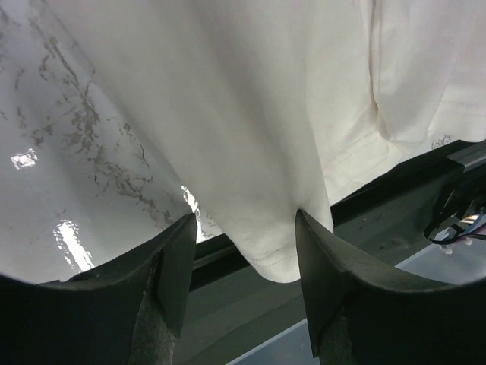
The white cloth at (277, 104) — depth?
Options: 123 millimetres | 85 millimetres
123 millimetres

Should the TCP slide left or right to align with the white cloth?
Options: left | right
right

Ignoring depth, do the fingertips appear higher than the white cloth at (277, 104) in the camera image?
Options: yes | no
no

